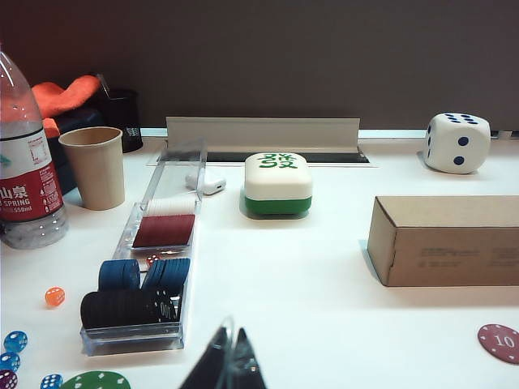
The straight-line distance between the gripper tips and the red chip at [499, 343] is 30 cm.
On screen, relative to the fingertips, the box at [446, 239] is higher.
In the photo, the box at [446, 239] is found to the right of the gripper.
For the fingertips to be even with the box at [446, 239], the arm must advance 21 cm.
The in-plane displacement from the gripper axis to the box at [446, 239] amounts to 17 cm right and 12 cm down.
